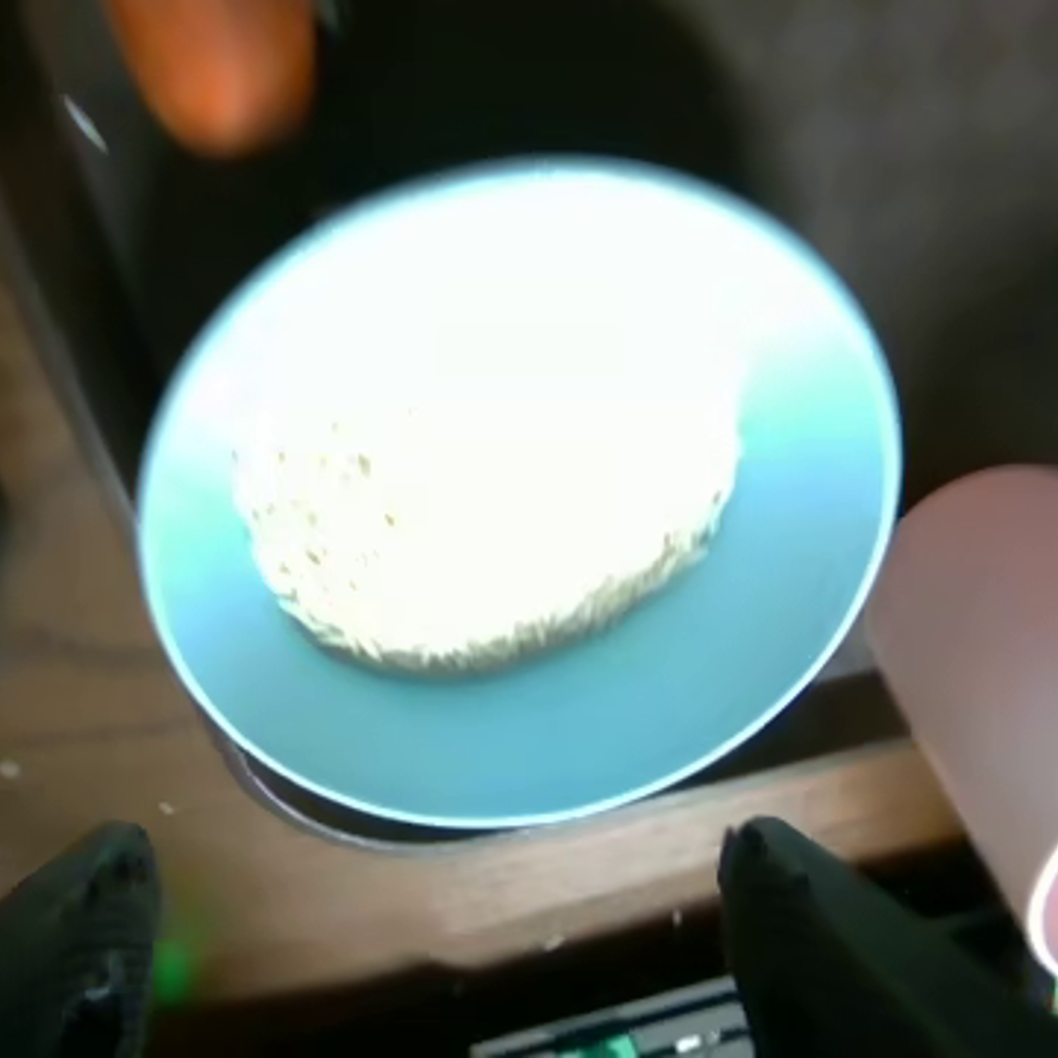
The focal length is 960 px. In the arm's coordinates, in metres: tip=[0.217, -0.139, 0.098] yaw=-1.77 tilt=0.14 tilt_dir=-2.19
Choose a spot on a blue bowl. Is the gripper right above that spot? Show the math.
Blue bowl: at (506, 483)
Spot straight below the gripper: (372, 461)
Offset right in the picture ~ 0.026 m
Offset up in the picture ~ -0.005 m
Picture right, in the arm's axes = (cos(yaw), sin(yaw)) = (cos(-1.77), sin(-1.77)) = (-0.198, -0.980)
Picture up, in the arm's axes = (-sin(yaw), cos(yaw)) = (0.980, -0.198)
Move = offset right * picture right + offset up * picture up = 0.026 * (-0.198, -0.980) + (-0.005) * (0.980, -0.198) = (-0.010, -0.024) m
Target = tip + move = (0.217, -0.139) + (-0.010, -0.024) = (0.207, -0.163) m
Length of the move = sqrt((-0.010)**2 + (-0.024)**2) = 0.026 m
Lined up (within 0.02 m)? 0.026 >= 0.02, so no
